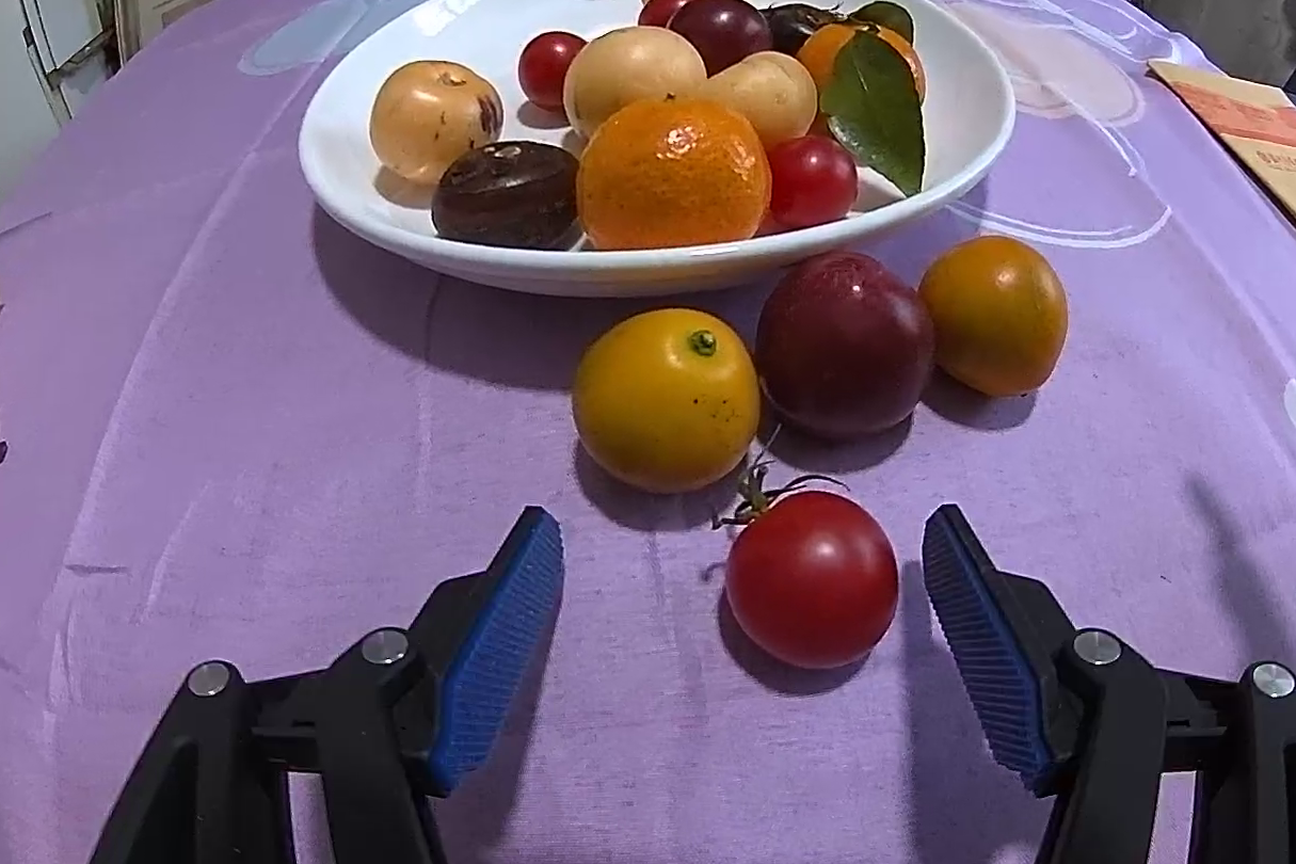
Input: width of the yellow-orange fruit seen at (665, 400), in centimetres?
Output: Looks like 3.7 cm.
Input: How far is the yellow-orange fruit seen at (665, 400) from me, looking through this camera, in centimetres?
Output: 12.0 cm, roughly.
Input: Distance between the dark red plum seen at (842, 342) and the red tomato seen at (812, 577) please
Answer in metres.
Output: Looks like 0.048 m.
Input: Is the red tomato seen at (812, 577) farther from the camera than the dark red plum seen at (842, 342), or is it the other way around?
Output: That's the dark red plum.
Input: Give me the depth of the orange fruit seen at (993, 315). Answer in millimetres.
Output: It's 143 mm away.
